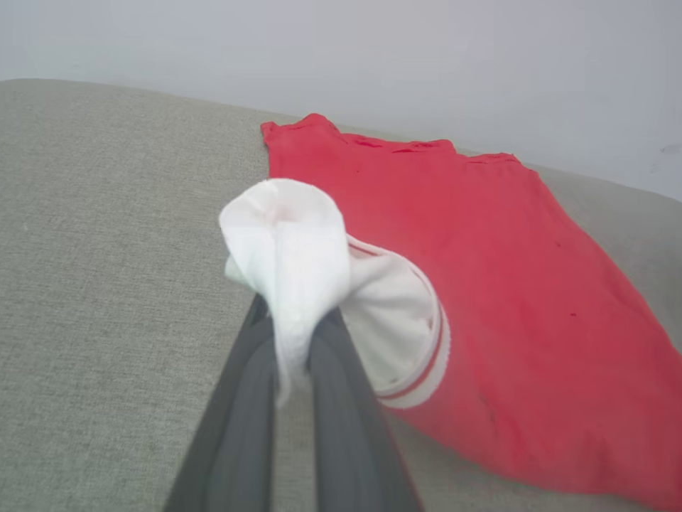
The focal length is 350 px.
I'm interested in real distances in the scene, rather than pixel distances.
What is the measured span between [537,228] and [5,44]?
0.847 m

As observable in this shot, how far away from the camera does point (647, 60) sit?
595 millimetres

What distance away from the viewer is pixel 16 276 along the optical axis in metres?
0.200

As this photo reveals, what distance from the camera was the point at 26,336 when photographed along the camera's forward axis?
0.593 feet

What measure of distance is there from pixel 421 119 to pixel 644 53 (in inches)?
14.90

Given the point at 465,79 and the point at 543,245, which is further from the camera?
the point at 465,79

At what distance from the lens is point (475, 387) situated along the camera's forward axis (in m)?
0.238

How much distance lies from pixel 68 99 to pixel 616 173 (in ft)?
3.209

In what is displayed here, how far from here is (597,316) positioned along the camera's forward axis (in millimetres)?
309

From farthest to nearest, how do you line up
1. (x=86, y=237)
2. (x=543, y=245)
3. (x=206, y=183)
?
1. (x=543, y=245)
2. (x=206, y=183)
3. (x=86, y=237)

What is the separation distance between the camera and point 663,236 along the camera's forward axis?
45.1 centimetres

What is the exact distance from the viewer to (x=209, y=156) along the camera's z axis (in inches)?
12.85

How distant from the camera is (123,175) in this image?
0.280 m

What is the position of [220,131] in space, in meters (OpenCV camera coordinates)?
(-0.132, -0.137, 0.366)

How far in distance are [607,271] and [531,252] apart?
0.080 meters

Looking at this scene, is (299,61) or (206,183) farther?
(299,61)

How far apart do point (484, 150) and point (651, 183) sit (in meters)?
0.408

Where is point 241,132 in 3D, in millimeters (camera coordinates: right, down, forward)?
(-111, -138, 374)

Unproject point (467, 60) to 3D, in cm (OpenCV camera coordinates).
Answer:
(20.8, -32.5, 57.6)

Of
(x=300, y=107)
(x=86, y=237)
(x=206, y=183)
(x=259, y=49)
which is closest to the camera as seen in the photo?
(x=86, y=237)

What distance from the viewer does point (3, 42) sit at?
498 mm

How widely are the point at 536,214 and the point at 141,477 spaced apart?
0.421m

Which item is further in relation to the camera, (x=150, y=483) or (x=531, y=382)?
(x=531, y=382)
